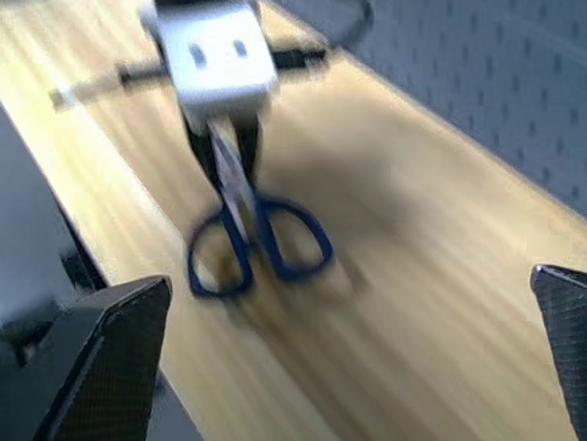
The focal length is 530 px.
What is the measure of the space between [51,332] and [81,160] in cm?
36.1

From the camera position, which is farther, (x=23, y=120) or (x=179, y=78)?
(x=23, y=120)

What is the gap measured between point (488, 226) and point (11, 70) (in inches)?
17.26

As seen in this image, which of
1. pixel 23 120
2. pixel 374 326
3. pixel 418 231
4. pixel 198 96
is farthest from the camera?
pixel 23 120

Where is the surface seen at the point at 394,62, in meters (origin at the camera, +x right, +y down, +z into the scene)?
(0.089, -0.139, 0.475)

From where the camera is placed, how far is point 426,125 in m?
0.446

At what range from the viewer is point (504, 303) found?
31.4 centimetres

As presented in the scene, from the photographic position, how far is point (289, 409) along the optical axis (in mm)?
261

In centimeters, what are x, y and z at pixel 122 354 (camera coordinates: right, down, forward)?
(-2.5, 2.0, 7.7)

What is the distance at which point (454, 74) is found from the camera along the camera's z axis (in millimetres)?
424

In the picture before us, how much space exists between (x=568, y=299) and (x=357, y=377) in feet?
0.652

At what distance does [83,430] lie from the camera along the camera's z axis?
0.064 m

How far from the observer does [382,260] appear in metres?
0.336

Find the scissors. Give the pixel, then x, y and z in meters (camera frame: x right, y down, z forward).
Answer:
(259, 238), at (-0.021, 0.011, 0.333)

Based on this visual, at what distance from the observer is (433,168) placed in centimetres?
40.4

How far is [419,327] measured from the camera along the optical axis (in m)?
0.299

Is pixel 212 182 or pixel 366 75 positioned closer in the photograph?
pixel 212 182

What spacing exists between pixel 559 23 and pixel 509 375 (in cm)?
22.0
